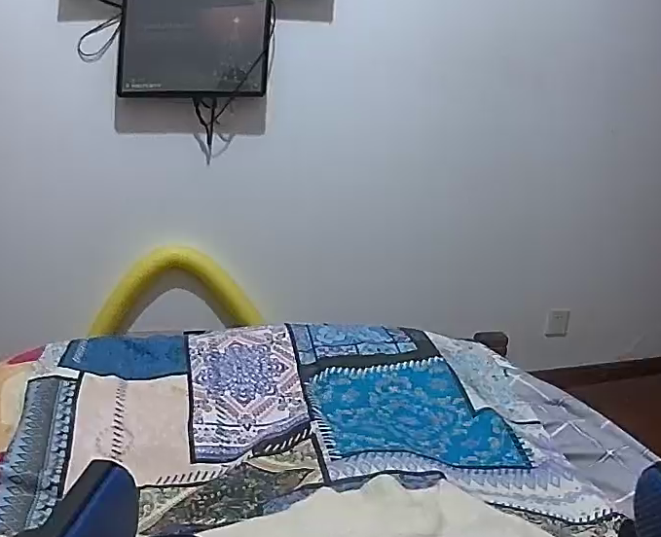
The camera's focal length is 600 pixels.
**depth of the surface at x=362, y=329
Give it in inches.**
Roughly 39.4 inches.

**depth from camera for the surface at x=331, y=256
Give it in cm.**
Roughly 176.0 centimetres.

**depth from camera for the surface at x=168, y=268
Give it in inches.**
Roughly 64.9 inches.

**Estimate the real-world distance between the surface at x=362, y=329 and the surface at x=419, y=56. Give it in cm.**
Roughly 99.7 centimetres.

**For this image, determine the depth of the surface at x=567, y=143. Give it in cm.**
Roughly 183.4 centimetres.

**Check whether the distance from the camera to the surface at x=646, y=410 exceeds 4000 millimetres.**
No.

